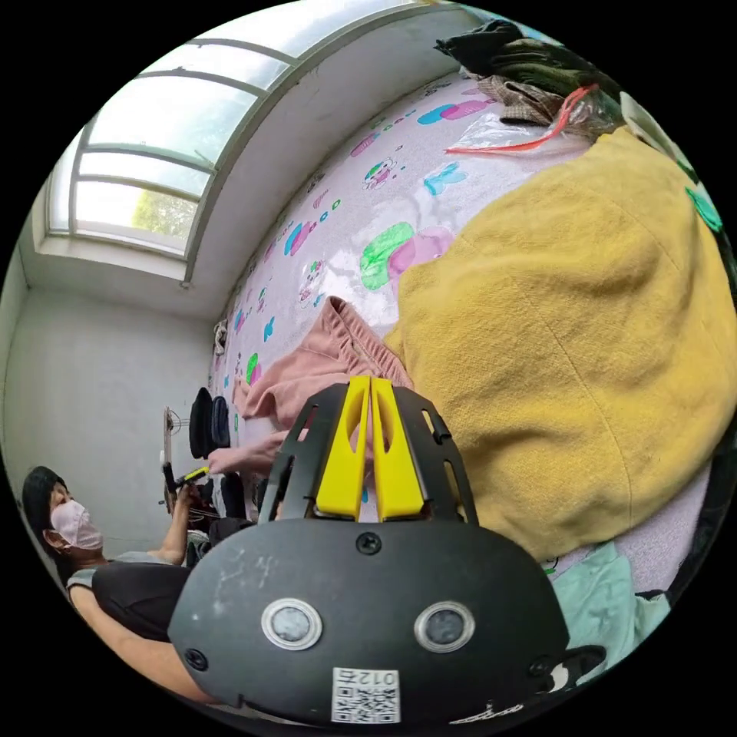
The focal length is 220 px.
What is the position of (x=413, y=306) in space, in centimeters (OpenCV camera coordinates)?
(7.6, -12.9, 38.1)

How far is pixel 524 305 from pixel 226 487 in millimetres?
1844

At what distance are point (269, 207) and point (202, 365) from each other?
251.7 centimetres

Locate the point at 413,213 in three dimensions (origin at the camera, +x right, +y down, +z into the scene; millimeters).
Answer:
(126, -496, 544)

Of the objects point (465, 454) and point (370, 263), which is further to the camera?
point (370, 263)

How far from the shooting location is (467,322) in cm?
29.2

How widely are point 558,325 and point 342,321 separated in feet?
1.872

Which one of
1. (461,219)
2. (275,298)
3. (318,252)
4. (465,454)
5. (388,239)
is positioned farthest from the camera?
(275,298)

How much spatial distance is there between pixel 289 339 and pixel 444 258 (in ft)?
2.529

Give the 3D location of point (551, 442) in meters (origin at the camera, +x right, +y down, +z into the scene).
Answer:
(0.245, 0.088, 0.228)

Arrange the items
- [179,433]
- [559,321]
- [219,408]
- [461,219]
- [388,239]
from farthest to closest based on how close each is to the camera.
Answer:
[179,433], [219,408], [388,239], [461,219], [559,321]

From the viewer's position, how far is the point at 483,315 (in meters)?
0.279

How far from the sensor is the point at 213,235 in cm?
157.1

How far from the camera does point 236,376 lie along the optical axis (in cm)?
158.6

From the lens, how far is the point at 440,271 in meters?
0.385

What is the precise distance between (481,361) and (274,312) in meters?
1.181

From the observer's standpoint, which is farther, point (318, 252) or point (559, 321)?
point (318, 252)

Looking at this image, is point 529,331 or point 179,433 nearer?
point 529,331

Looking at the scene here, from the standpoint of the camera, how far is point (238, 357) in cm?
163.2

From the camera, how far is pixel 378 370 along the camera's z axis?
1.762ft

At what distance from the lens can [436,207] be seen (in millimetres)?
490

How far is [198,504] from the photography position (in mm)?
1772

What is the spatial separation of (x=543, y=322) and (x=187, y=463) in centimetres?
369.5
